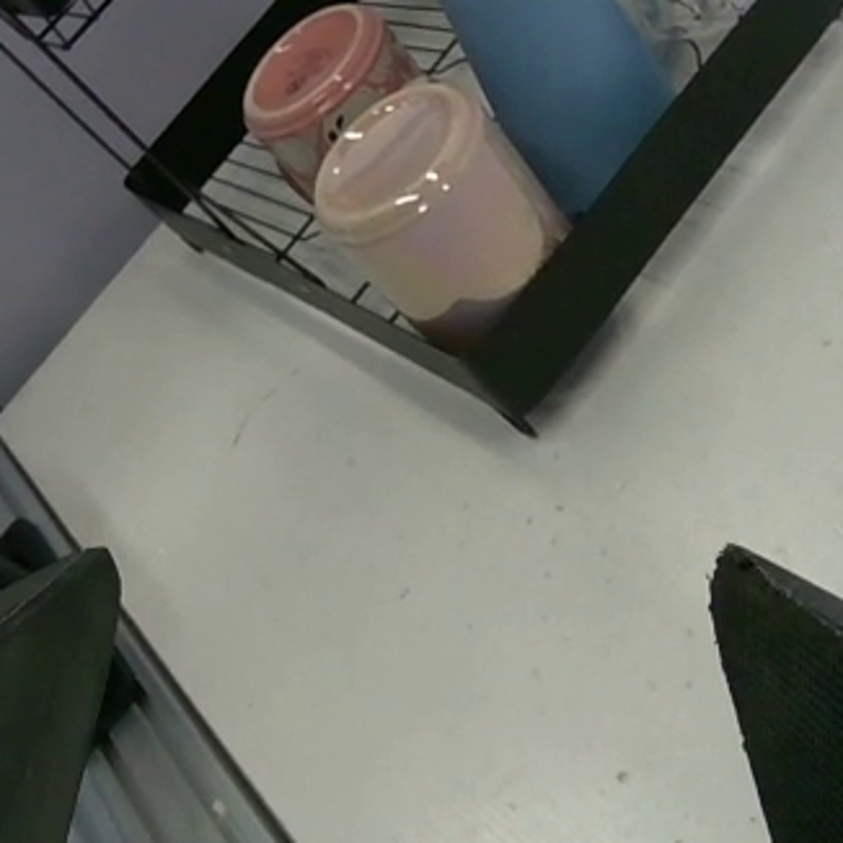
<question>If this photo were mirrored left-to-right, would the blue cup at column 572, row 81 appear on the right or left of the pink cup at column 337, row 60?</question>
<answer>Left.</answer>
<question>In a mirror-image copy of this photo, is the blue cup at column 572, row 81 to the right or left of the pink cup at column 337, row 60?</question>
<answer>Left.</answer>
